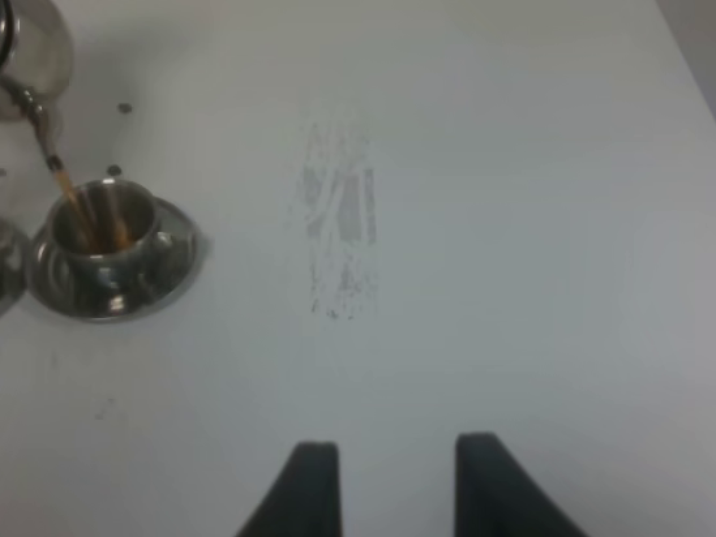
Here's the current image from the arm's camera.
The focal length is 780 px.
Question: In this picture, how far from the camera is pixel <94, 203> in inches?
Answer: From the viewpoint of this photo, pixel <94, 203> is 17.2 in away.

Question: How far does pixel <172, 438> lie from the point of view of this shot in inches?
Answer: Looking through the camera, pixel <172, 438> is about 15.2 in away.

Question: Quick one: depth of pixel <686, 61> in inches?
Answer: The distance from the camera to pixel <686, 61> is 23.7 in.

